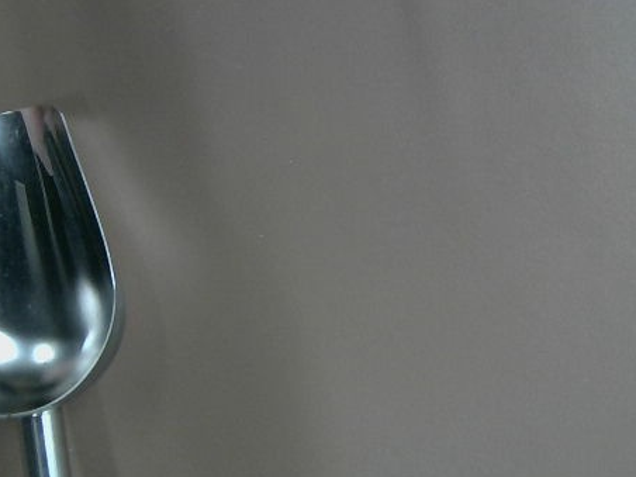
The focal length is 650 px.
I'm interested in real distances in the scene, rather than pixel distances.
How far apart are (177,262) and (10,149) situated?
0.10m

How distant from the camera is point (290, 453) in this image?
0.34 m

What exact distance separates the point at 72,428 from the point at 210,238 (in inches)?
4.86

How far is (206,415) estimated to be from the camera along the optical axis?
0.34 m

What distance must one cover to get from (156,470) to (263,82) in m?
0.21

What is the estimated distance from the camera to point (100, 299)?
1.037 feet

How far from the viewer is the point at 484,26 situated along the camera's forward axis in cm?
31.1

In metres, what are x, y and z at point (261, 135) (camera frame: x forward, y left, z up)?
(0.328, 0.028, 0.051)

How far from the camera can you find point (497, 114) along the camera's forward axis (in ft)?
1.02

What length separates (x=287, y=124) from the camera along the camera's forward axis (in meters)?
0.33

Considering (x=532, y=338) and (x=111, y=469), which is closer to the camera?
(x=532, y=338)

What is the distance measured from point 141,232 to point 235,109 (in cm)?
7.9

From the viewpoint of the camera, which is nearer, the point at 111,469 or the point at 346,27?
the point at 346,27

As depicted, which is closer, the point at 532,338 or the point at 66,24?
the point at 532,338

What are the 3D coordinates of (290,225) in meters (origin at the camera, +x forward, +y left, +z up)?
(0.329, 0.014, 0.006)

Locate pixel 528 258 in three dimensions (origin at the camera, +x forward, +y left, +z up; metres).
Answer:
(0.314, -0.104, -0.010)

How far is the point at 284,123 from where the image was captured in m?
0.33

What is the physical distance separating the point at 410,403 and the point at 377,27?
0.616 ft

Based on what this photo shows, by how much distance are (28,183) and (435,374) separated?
0.22m

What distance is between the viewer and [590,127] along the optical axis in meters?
0.31

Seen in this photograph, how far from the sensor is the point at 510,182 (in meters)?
0.31
